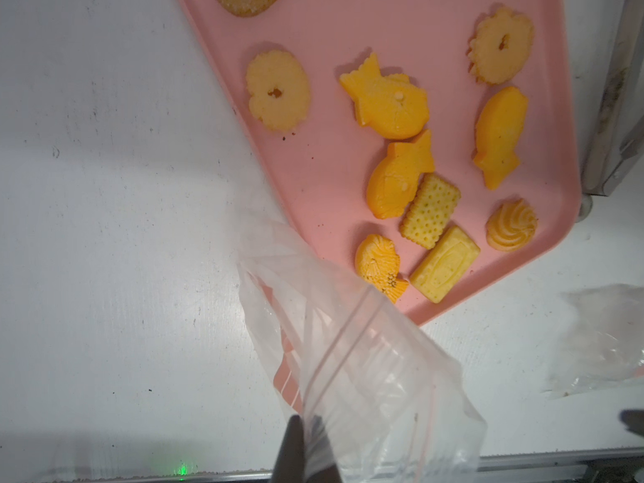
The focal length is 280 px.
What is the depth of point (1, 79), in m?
0.164
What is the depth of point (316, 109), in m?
0.192
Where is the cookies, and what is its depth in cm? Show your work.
Location: (393, 106)
Edge pixels: (350, 72), (420, 131)
Span in the image = √((420 - 350)² + (131 - 72)²) = 92 px
True span ≈ 6.2 cm
Depth = focal length × true span / span in the image = 280 × 6.2 / 92 = 18.9 cm
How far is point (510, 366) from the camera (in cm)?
29.4
